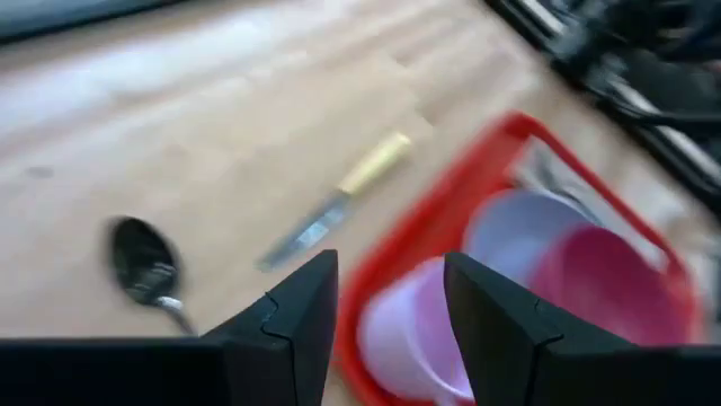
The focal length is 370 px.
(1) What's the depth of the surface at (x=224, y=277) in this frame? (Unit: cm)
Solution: 28.5 centimeters.
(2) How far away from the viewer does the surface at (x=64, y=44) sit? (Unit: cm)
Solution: 32.2 centimeters.
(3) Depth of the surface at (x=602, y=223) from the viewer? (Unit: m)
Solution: 0.488 meters.
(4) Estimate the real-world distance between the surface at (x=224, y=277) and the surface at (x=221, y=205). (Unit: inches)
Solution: 2.5 inches.
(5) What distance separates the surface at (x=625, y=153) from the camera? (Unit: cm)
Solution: 63.0 centimeters.
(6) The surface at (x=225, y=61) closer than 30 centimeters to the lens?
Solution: No.
